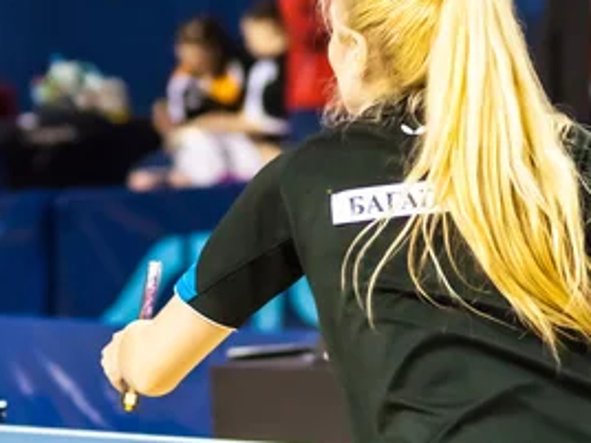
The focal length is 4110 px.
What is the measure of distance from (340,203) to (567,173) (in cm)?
25

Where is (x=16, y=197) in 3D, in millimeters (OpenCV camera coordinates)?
(-934, -81, 13805)

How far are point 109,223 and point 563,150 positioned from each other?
9.64 m

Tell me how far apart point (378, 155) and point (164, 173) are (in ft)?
47.1

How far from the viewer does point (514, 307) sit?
437 centimetres

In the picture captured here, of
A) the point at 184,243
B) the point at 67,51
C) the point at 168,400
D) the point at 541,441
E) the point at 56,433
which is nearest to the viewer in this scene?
the point at 541,441

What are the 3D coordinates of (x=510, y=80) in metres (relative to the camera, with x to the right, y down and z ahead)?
(0.23, -0.15, 4.43)

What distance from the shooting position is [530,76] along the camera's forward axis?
14.7 ft

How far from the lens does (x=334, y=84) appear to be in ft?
16.1

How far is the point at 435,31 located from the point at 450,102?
5.2 inches

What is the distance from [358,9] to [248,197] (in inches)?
10.1

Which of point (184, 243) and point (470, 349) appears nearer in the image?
point (470, 349)

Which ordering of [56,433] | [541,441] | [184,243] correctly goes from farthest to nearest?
[184,243] → [56,433] → [541,441]

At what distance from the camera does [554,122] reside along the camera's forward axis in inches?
178

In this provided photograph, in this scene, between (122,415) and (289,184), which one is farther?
(122,415)

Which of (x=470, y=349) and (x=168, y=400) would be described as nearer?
(x=470, y=349)

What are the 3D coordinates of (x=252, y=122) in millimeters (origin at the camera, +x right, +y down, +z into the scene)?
(-187, -431, 17876)

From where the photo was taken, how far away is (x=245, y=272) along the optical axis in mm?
4624

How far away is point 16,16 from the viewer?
24.4m

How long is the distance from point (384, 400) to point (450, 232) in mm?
196

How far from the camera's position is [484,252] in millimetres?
4345

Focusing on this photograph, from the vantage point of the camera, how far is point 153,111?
23.8 m

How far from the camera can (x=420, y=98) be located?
453cm
